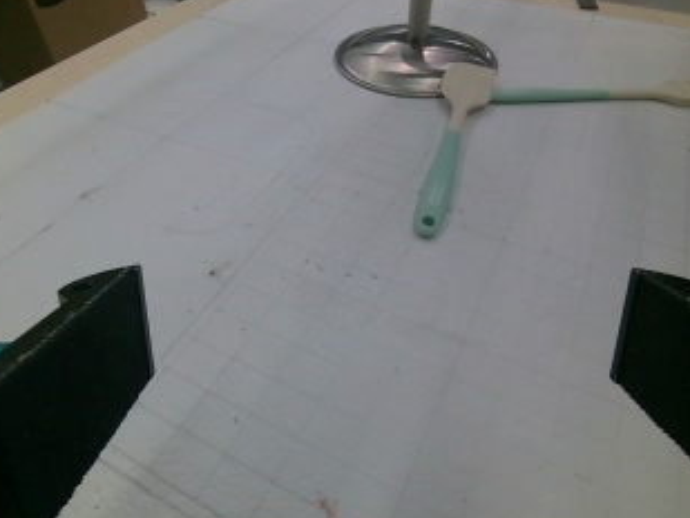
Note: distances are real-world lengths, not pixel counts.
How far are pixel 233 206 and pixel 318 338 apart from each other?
0.373ft

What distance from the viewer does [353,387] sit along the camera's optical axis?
0.220 metres

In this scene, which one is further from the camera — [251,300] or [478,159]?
[478,159]

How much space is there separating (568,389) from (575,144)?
20.8 cm

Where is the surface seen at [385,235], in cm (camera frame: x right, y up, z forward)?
(2.4, 1.4, 28.8)

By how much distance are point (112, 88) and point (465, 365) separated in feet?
1.217

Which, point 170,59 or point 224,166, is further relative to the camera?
point 170,59

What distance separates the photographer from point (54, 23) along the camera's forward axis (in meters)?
1.360

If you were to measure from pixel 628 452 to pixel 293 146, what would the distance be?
26.9 cm

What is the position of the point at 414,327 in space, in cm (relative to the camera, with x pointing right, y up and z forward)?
(3.4, -3.4, 24.4)

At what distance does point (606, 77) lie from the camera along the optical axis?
1.410 feet

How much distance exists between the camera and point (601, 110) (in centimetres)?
38.8

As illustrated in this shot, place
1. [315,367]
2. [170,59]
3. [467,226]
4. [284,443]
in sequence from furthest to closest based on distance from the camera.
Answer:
[170,59] → [467,226] → [315,367] → [284,443]

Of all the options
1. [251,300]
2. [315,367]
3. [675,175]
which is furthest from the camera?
[675,175]

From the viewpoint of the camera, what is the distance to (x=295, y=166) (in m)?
0.334

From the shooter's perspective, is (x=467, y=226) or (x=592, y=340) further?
(x=467, y=226)

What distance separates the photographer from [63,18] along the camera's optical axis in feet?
4.512

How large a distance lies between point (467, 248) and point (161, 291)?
6.78 inches

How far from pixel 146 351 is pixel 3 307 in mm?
209

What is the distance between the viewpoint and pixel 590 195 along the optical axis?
315 mm

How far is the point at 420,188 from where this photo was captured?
0.319 meters

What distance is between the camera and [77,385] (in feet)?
0.233

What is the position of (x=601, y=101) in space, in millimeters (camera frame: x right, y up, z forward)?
(209, 128, 398)
